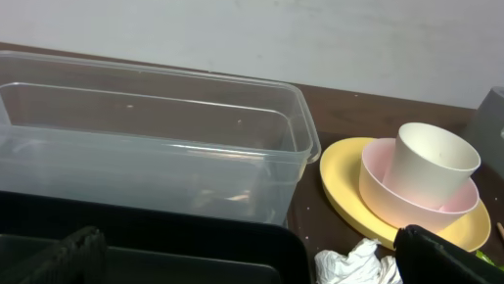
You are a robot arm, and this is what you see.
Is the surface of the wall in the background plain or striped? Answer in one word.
Plain
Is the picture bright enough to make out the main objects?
Yes, the lighting is good enough to see the main objects clearly.
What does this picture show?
It shows a clear plastic bin and a black container on a dark brown table, next to a stack of a white cup in a pink bowl on a yellow dish, with a crumpled white item in front.
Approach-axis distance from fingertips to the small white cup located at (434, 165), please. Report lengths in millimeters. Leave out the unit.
168
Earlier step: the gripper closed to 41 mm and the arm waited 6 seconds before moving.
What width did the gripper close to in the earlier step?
The gripper closed to 41 mm.
